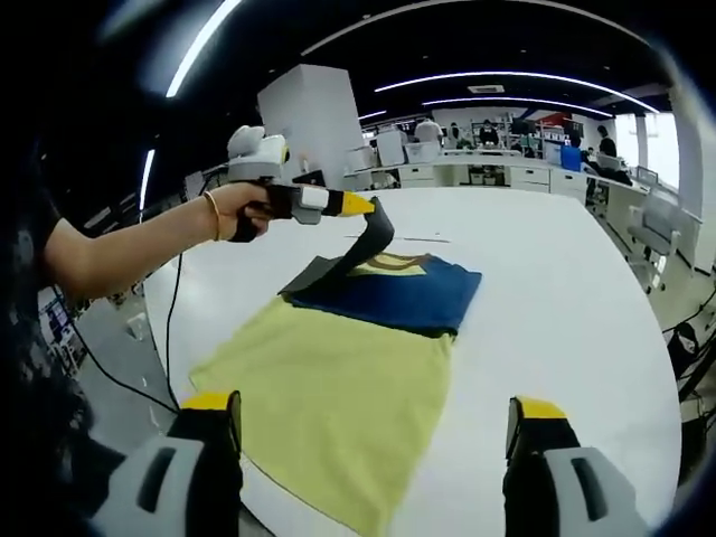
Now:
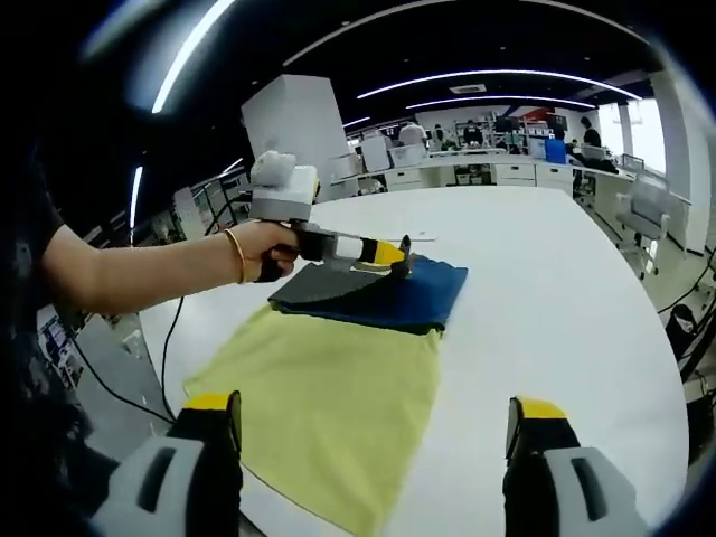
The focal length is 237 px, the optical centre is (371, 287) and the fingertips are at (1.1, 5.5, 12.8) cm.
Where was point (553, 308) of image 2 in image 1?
[562, 318]
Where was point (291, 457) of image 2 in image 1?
[297, 453]
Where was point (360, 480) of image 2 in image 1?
[365, 478]
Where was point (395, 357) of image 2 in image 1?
[406, 358]
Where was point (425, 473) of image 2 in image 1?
[430, 475]
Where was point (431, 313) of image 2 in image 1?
[444, 317]
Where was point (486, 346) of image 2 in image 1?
[496, 353]
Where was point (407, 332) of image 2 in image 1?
[420, 335]
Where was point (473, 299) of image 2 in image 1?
[486, 304]
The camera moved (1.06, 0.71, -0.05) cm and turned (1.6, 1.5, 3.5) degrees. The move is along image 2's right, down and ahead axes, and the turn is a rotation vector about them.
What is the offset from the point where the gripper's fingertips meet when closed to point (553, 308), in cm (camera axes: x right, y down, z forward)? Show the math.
Same point in image 1: (562, 318)
Lens distortion: too large to triangulate
Depth ≈ 23.8 cm
Right of the camera ≈ 23.4 cm
Down from the camera ≈ 2.6 cm
From the fingertips = (right, down, depth) - fingertips = (23.4, 2.6, 23.8) - (1.1, 5.5, 12.8) = (22.3, -2.9, 11.0) cm
Would closing now pinch that exact spot? no
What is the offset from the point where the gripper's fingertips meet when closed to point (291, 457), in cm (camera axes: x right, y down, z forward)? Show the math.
Same point in image 1: (297, 453)
Lens distortion: too large to triangulate
Depth ≈ 17.5 cm
Right of the camera ≈ -7.7 cm
Down from the camera ≈ 16.3 cm
From the fingertips = (right, down, depth) - fingertips = (-7.7, 16.3, 17.5) - (1.1, 5.5, 12.8) = (-8.8, 10.8, 4.7) cm
Would closing now pinch that exact spot? no
